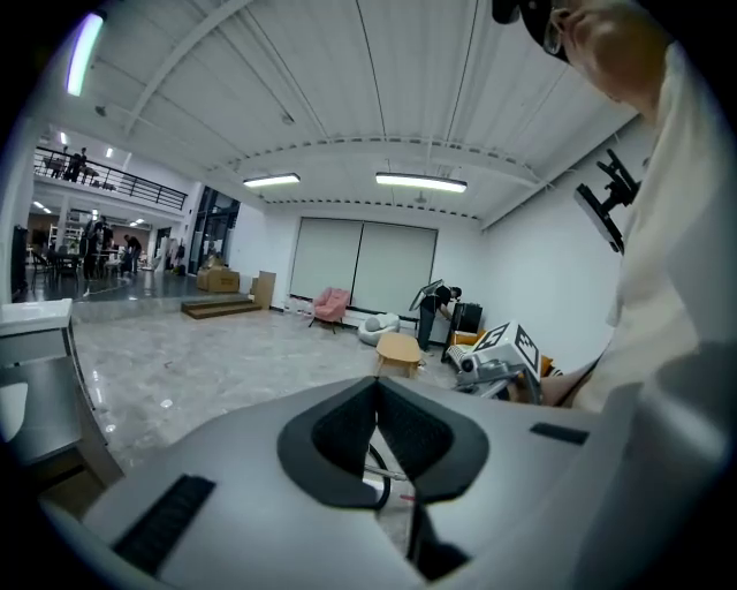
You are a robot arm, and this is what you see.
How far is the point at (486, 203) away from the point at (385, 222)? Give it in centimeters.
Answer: 200 centimeters.
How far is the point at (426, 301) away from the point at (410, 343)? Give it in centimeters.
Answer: 110 centimeters.
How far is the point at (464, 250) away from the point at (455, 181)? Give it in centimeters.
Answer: 178 centimeters.
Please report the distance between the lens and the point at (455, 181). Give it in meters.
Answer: 1.70 meters.
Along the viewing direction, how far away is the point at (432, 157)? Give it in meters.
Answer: 1.58 meters.
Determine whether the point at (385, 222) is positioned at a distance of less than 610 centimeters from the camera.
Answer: Yes.
